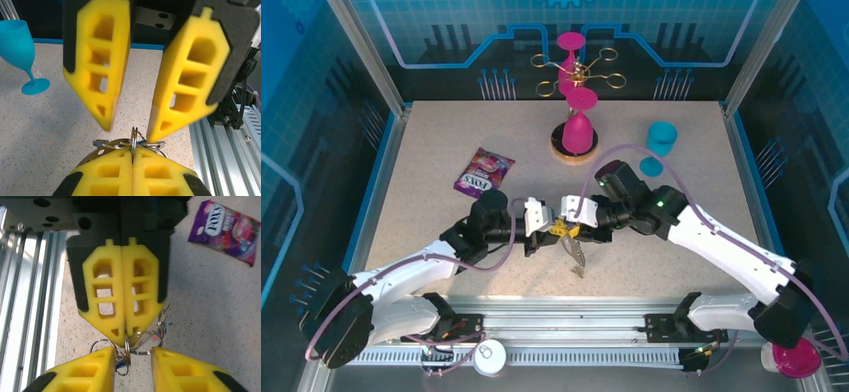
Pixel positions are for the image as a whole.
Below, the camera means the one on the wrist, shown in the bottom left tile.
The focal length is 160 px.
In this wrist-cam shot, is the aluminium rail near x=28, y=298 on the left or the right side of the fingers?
left
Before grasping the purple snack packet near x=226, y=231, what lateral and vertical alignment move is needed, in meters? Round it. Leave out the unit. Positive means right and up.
(+0.22, +0.04)
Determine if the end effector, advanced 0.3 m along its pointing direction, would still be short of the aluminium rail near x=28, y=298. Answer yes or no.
No.
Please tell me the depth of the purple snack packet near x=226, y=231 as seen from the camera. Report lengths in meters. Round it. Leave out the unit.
0.36
